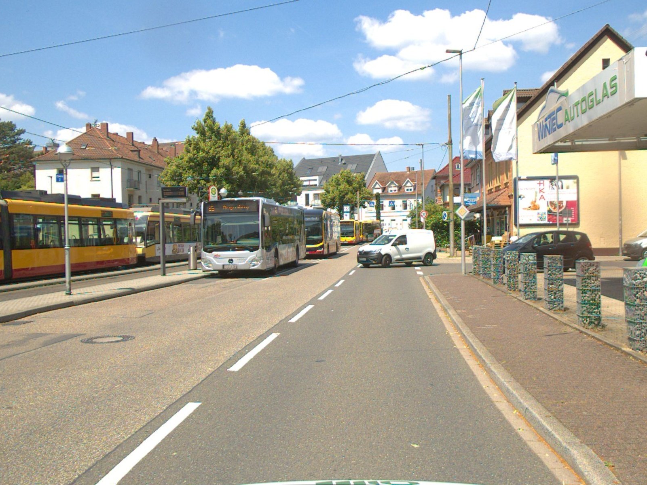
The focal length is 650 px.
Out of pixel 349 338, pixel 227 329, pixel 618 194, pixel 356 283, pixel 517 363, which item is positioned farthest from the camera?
pixel 618 194

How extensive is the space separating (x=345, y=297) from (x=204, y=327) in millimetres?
5989

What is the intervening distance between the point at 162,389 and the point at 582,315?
670 centimetres

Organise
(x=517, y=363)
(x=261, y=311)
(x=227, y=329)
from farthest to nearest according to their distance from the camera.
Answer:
(x=261, y=311), (x=227, y=329), (x=517, y=363)

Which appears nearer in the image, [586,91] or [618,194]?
[586,91]

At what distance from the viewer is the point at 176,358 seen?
822cm

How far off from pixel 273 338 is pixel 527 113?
1318 inches

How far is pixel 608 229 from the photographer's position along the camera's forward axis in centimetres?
3908

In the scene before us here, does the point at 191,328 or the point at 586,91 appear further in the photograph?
the point at 586,91

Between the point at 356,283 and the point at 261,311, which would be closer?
the point at 261,311

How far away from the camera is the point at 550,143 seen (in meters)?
16.9

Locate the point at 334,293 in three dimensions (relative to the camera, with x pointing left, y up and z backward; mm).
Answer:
(-306, -1311, -17670)

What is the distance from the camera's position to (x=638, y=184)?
38.9 metres

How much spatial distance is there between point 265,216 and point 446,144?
20958 mm

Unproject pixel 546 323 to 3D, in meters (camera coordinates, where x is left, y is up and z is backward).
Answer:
(-3.65, -1.26, -10.64)

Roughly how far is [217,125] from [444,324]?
61863mm

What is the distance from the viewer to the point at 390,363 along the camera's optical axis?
7.86 m

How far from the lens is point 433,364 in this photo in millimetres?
7792

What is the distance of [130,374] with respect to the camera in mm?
7230

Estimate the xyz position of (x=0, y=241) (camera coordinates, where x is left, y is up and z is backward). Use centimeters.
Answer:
(1124, 1, -2288)

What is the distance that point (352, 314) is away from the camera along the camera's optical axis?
12.8 meters

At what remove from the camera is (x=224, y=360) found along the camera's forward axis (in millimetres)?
8037

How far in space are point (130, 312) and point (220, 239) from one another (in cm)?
1290
